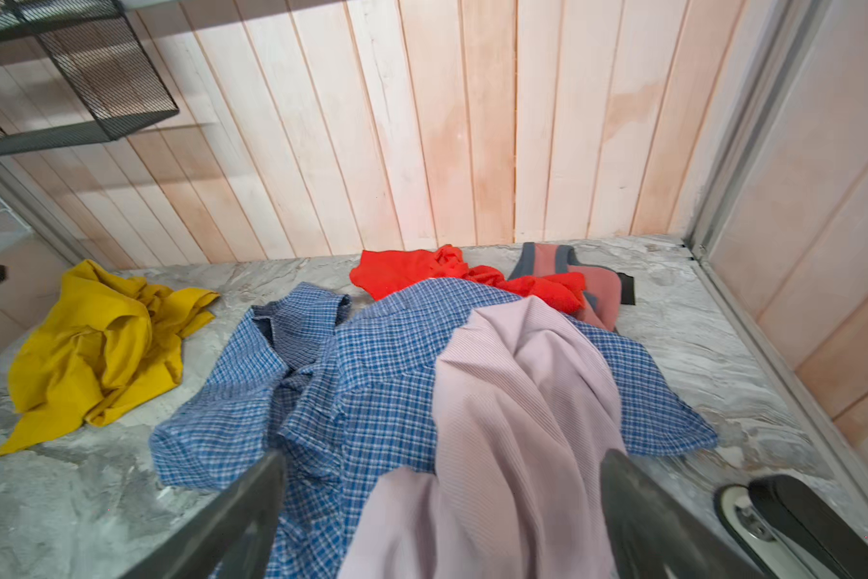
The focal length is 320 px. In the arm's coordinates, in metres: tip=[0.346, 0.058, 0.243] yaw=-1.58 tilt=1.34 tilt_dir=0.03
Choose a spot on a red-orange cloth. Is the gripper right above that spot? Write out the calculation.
Red-orange cloth: at (387, 272)
Where the gripper would land: (468, 546)
Error right in the picture ≈ -0.113 m
Error up in the picture ≈ 0.362 m
Picture right, in the arm's axes = (cos(yaw), sin(yaw)) = (cos(-1.58), sin(-1.58)) = (-0.009, -1.000)
Picture up, in the arm's axes = (-sin(yaw), cos(yaw)) = (1.000, -0.009)
Move = error right × picture right + error up × picture up = -0.113 × (-0.009, -1.000) + 0.362 × (1.000, -0.009) = (0.363, 0.110) m
Target = tip + move = (0.346, 0.058) + (0.363, 0.110) = (0.709, 0.168) m
Distance to move = √(0.363² + 0.110²) = 0.379 m
Lined up (within 0.02 m)? 0.379 ≥ 0.02, so no
